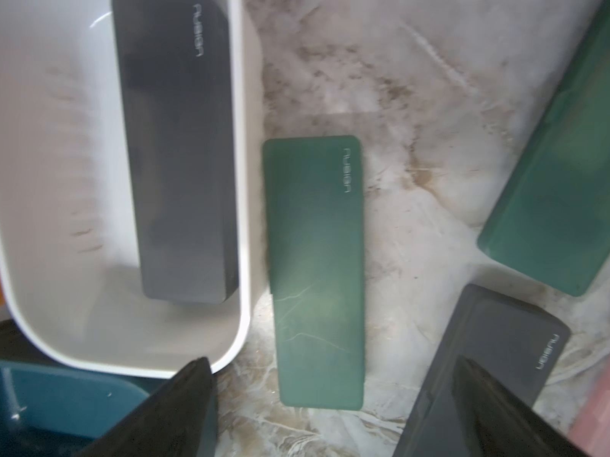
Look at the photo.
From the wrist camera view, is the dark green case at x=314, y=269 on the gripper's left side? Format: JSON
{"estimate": true}
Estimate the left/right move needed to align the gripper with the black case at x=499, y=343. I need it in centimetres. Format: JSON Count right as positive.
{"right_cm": 12}
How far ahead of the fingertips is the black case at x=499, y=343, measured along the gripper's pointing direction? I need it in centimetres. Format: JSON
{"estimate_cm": 7}
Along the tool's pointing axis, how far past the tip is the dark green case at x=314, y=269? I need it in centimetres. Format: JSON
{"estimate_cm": 9}
